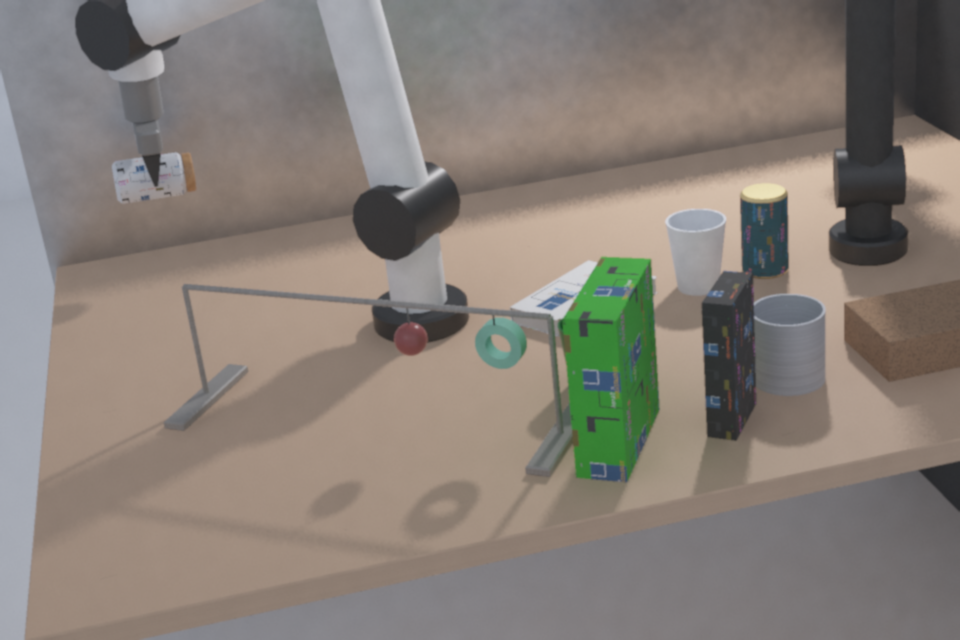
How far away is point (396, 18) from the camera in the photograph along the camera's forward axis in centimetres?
237.4

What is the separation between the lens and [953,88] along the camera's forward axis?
2.499 m

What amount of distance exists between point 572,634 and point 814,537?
51.4cm

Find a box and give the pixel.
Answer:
(612,368)

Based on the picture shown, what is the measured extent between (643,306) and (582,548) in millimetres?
1193

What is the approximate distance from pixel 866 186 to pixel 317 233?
0.885 metres

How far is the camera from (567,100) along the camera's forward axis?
8.185 ft

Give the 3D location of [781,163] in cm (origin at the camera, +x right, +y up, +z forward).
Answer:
(50.8, 26.4, 250.3)

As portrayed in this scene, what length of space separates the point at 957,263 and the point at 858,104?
0.269 metres

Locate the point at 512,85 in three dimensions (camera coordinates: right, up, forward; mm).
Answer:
(54, 389, 2463)

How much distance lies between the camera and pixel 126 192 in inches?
86.96

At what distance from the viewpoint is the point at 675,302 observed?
6.763ft

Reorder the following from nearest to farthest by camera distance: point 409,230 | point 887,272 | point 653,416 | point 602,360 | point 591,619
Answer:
point 602,360 < point 653,416 < point 409,230 < point 887,272 < point 591,619

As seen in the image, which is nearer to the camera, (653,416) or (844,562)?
(653,416)

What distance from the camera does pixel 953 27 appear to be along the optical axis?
8.073 feet

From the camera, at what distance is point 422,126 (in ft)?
8.060

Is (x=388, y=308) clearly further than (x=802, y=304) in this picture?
Yes

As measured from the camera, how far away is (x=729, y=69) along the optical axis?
2.537 m
